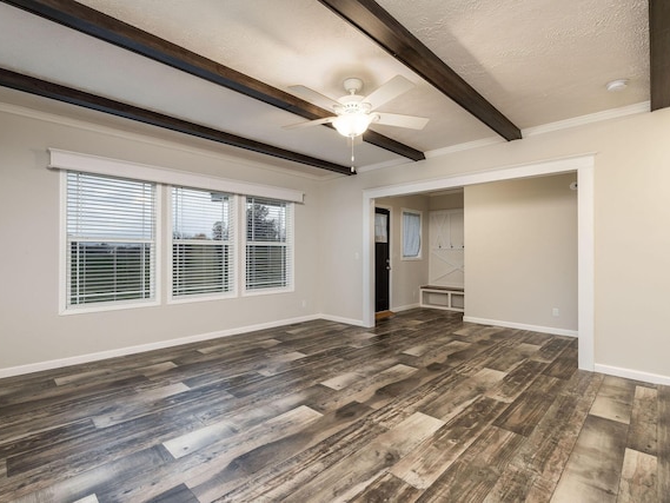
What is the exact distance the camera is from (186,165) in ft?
15.3

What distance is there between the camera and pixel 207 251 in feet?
16.3

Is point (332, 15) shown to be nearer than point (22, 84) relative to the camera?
Yes

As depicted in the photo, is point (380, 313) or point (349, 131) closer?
point (349, 131)

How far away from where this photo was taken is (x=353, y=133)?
2.89 metres

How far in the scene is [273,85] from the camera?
2.96m

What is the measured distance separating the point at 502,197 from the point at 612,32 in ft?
12.7

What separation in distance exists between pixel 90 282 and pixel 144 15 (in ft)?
9.89

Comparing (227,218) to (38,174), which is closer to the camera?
(38,174)

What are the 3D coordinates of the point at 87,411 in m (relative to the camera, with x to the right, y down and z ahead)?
(-1.93, 1.25, 2.66)

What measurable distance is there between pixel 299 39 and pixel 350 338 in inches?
150

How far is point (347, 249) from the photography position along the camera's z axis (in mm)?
6077

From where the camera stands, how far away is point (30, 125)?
345 cm

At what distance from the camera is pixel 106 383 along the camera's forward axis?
322cm

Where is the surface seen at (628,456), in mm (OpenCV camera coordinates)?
(1778, 1246, 2181)

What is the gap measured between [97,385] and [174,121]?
2715 millimetres

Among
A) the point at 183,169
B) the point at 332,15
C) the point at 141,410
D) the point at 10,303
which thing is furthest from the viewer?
the point at 183,169

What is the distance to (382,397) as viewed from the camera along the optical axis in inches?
118

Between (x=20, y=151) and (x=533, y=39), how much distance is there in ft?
15.2

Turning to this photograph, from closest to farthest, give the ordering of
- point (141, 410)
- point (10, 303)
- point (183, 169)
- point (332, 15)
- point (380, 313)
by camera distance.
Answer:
point (332, 15) → point (141, 410) → point (10, 303) → point (183, 169) → point (380, 313)

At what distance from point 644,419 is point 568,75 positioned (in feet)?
8.89

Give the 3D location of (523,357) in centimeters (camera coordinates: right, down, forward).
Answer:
(221, 125, 418)

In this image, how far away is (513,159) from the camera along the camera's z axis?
13.9ft
